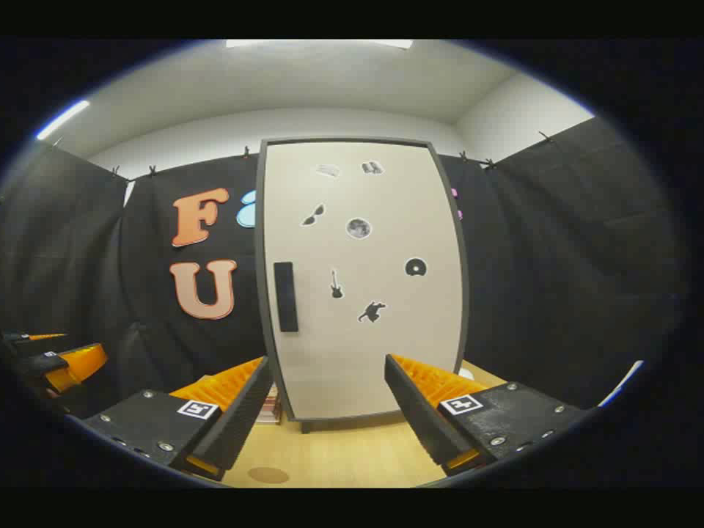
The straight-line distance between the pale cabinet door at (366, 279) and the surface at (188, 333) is 97.2 cm.
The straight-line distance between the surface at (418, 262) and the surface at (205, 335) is 98.8 cm.
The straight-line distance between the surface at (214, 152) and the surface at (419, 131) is 185.3 cm.
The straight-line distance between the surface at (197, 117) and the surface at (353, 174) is 226.2 cm.
